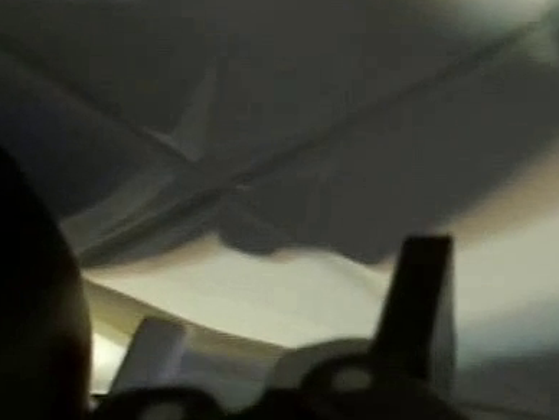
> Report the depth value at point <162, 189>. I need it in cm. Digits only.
21.2
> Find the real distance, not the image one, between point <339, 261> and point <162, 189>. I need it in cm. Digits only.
3.8
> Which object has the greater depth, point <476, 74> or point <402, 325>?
point <476, 74>
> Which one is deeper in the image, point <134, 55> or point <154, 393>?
point <134, 55>
